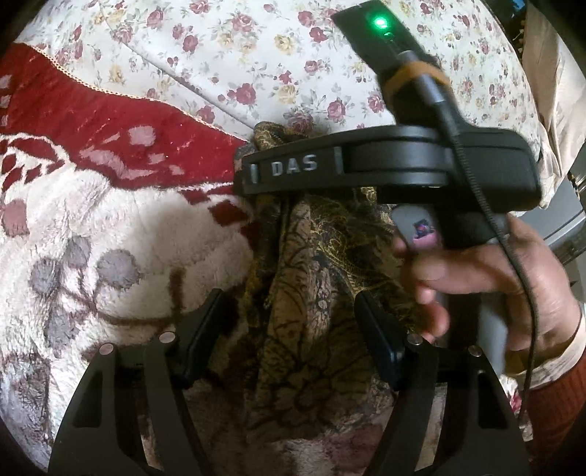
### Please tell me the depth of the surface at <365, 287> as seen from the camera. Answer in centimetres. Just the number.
15.5

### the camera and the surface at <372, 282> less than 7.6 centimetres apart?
No.

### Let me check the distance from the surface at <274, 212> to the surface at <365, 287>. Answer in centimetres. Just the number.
8.4

